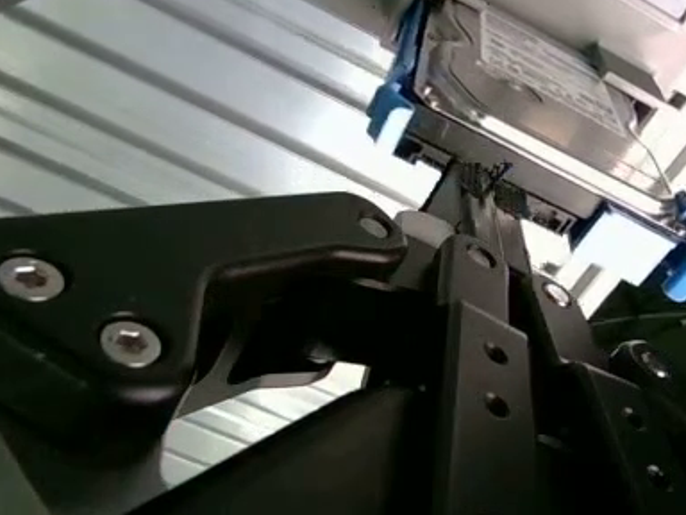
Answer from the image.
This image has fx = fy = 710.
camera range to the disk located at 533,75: 10.2in.
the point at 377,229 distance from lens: 4.7in.
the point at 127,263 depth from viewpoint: 3.3in.
